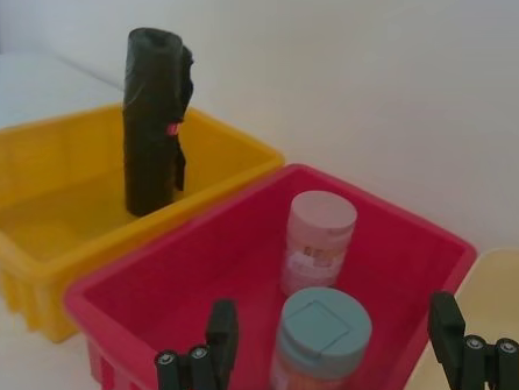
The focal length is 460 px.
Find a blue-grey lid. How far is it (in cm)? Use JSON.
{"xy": [325, 331], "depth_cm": 24.0}
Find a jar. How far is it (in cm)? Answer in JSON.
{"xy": [321, 220], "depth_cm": 32.9}
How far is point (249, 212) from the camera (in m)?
0.371
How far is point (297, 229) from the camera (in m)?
0.333
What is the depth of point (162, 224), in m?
0.313
